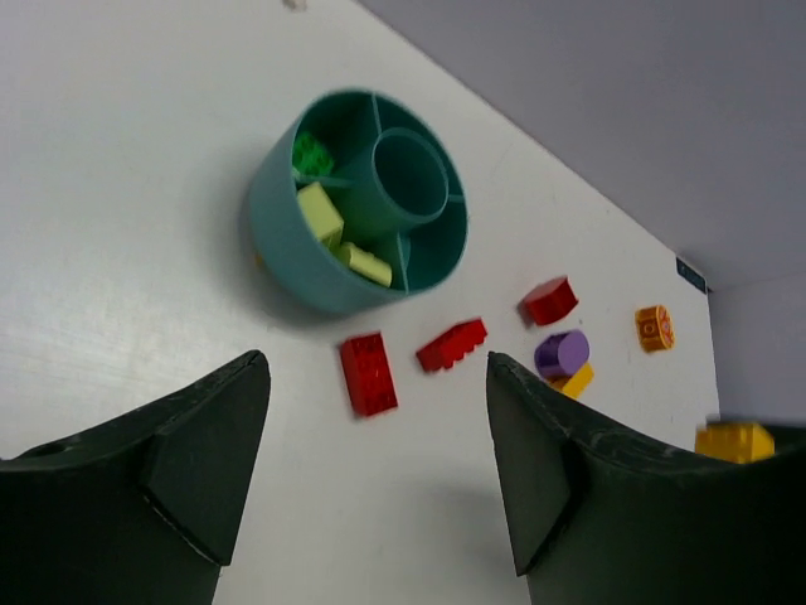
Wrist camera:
> Looking at the fingertips, which is closer: the yellow-green lego at 350,255 or the yellow lego at 737,441?
yellow-green lego
